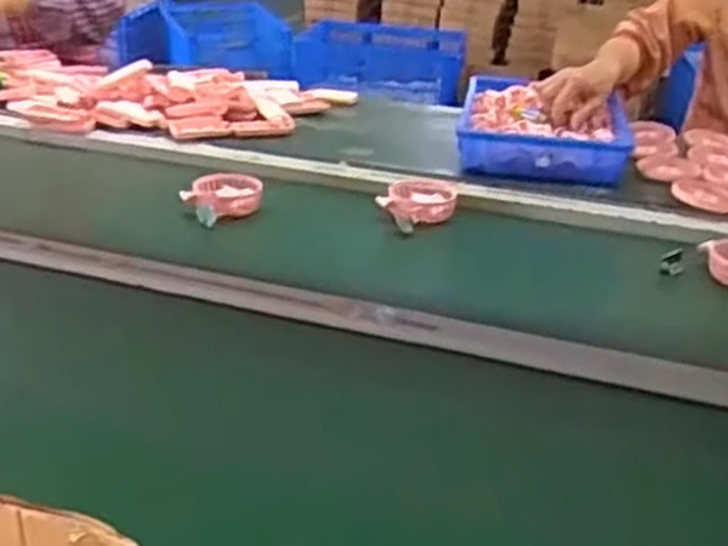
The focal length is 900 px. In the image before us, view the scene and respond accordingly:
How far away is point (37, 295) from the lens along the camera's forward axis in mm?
947

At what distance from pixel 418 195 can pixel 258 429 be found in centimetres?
37.9

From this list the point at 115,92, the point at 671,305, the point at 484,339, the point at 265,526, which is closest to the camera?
the point at 484,339

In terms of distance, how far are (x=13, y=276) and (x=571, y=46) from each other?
7.326ft

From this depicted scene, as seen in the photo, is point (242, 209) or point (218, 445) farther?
point (242, 209)

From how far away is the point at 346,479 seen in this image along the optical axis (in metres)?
0.916

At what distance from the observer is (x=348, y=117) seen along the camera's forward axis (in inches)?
55.58

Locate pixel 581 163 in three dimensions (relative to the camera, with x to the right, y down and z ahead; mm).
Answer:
(284, -143, 1189)

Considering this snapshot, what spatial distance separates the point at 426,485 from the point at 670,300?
37.3cm

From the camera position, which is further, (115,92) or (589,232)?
(115,92)

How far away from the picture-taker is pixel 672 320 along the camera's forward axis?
1.052 meters

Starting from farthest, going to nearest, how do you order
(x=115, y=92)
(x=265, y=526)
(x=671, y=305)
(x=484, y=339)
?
(x=115, y=92), (x=671, y=305), (x=265, y=526), (x=484, y=339)

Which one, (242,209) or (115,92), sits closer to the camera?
(242,209)

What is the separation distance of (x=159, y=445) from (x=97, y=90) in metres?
0.645

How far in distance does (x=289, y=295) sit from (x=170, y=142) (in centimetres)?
47.3

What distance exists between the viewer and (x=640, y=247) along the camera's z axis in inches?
41.14

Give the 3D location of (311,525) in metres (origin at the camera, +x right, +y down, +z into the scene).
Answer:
(-0.055, 0.260, 0.931)

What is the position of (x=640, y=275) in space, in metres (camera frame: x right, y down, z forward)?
(0.320, 0.002, 1.054)

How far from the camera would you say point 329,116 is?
142.5 cm

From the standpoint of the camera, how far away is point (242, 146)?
4.234 ft

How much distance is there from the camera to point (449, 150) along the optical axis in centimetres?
127.7

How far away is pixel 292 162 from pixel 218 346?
383mm

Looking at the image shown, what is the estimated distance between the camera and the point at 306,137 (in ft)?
4.362
